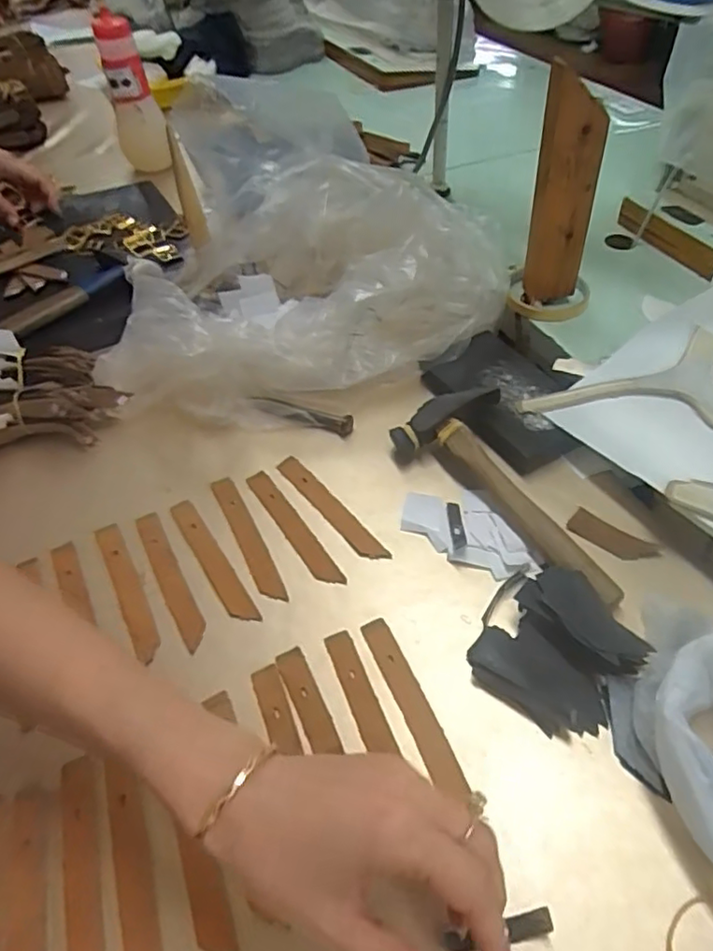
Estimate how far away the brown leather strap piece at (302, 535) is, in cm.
46.5
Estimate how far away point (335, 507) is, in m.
0.47
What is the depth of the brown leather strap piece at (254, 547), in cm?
45.9
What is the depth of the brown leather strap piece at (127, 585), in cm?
43.0
